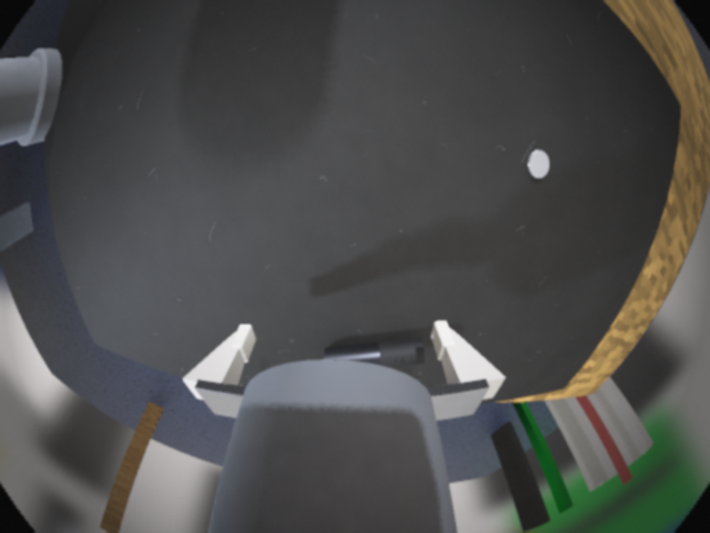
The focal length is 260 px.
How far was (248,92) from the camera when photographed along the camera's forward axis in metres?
0.105

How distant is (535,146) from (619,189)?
0.115 meters

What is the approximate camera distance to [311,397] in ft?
0.213

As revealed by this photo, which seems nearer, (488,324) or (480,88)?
(480,88)

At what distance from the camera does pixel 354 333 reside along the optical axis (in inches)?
7.13

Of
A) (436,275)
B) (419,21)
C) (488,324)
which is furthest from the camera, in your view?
(488,324)

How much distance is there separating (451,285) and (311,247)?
95mm

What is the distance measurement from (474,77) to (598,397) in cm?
203.4

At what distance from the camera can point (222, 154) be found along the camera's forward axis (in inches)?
4.72

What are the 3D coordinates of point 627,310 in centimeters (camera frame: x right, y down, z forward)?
(36.7, 5.9, 20.4)

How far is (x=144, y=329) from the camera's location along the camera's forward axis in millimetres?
177

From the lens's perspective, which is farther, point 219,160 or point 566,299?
point 566,299

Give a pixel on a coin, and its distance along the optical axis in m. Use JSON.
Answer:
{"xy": [538, 164], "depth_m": 0.125}

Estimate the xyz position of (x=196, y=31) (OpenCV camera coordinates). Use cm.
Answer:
(-8.9, -13.2, 8.2)

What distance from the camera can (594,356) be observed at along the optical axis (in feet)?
0.784

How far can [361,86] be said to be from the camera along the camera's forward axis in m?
0.108

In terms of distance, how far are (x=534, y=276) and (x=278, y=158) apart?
0.641ft

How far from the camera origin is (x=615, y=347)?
24.2 cm
